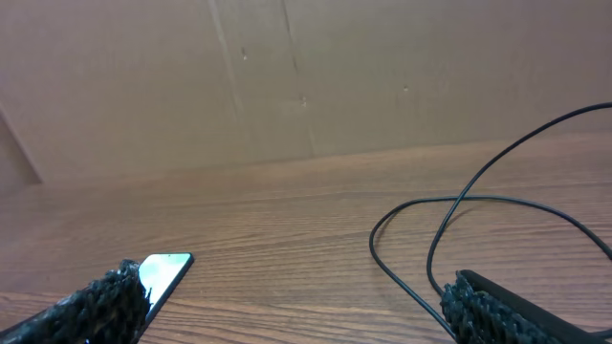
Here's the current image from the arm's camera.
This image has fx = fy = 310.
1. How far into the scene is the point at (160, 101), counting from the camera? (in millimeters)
Approximately 688 mm
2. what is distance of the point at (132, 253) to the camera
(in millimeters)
Approximately 465 mm
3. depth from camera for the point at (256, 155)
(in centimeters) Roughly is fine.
Approximately 69 cm
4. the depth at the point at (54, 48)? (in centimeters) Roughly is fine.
Approximately 69 cm
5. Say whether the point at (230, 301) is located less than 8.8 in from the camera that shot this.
No
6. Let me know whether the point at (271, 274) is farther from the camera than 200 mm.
Yes
